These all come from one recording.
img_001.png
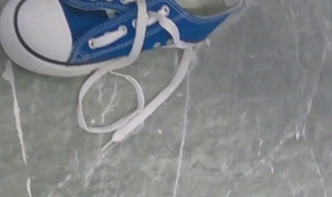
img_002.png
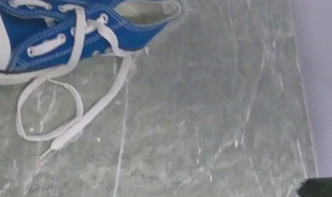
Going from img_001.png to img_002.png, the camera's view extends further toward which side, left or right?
Right.
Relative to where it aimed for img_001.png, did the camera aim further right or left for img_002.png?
Right.
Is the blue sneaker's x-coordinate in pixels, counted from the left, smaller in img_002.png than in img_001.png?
Yes.
